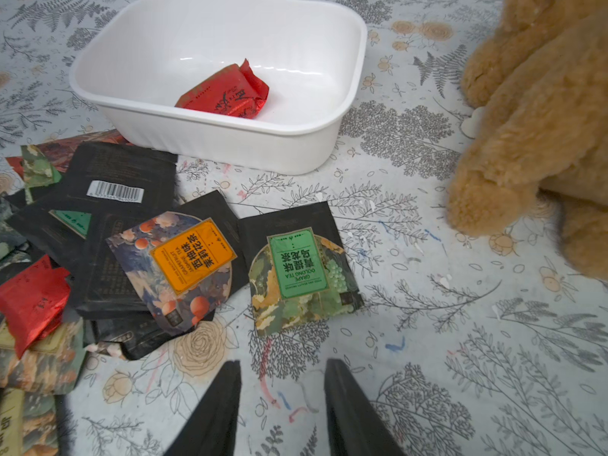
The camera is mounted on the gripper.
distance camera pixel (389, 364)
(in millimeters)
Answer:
Roughly 173 millimeters
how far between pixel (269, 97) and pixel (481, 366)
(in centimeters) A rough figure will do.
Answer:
Roughly 29 centimeters
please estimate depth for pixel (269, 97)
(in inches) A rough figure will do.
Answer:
Roughly 11 inches
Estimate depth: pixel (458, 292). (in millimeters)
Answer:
Roughly 196 millimeters
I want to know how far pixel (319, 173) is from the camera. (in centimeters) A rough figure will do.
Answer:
Roughly 24 centimeters
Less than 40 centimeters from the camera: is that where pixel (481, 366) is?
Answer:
Yes
